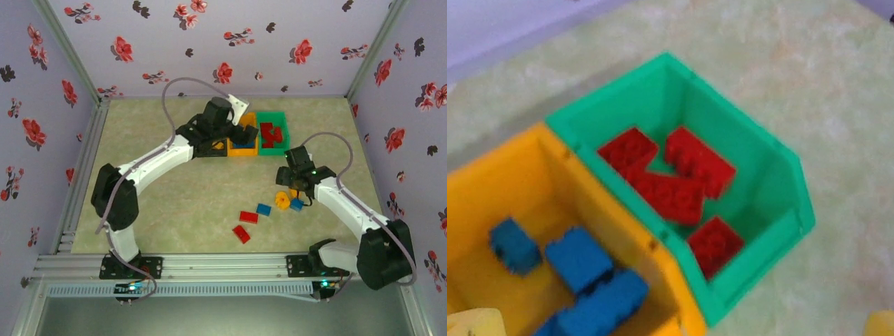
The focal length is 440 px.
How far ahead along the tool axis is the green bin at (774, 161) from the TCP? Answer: 8.6 inches
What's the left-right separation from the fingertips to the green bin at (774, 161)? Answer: 2.6 inches right
